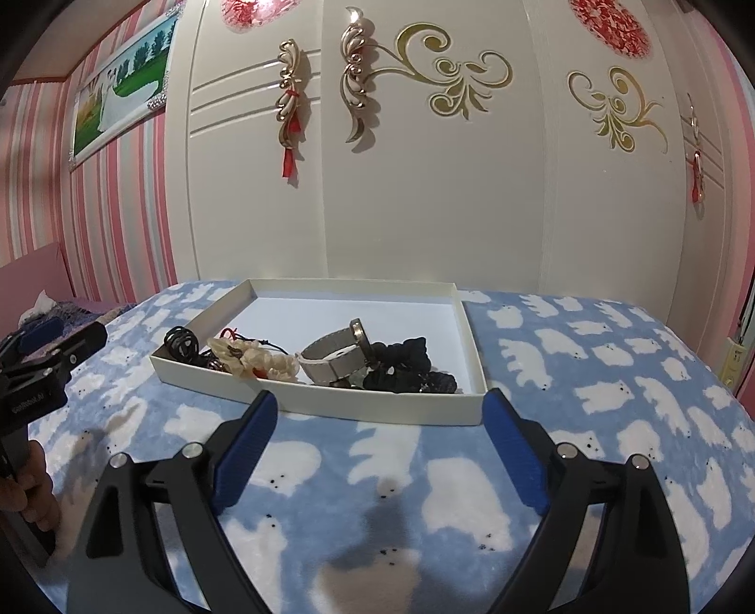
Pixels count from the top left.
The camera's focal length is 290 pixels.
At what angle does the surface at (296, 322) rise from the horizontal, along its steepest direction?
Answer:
Roughly 1 deg
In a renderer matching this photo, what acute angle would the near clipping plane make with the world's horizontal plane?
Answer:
Roughly 65 deg
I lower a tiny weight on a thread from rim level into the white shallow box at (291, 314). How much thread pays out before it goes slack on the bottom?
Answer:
Roughly 2.8cm
